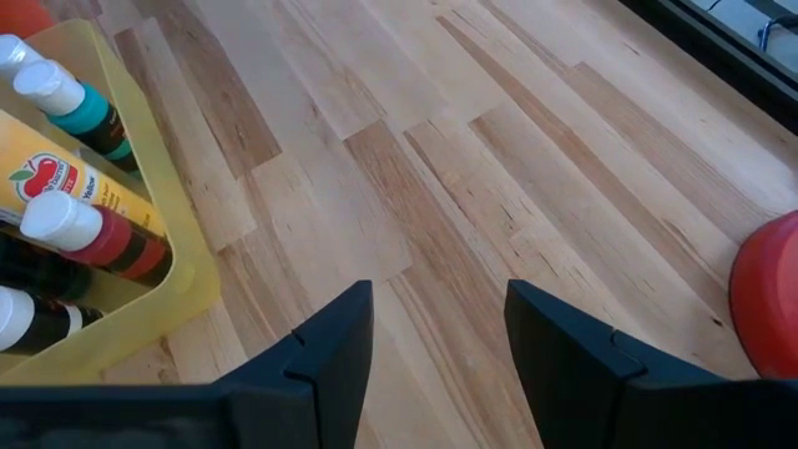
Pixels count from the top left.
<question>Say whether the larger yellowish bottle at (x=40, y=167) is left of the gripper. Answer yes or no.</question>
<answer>Yes</answer>
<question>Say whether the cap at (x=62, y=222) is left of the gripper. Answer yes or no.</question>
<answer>Yes</answer>
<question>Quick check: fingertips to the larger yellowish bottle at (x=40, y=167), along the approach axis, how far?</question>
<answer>About 10.9 centimeters</answer>
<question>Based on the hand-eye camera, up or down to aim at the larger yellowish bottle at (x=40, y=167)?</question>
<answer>Up</answer>
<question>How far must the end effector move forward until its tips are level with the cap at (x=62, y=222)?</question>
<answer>About 9.2 centimeters</answer>
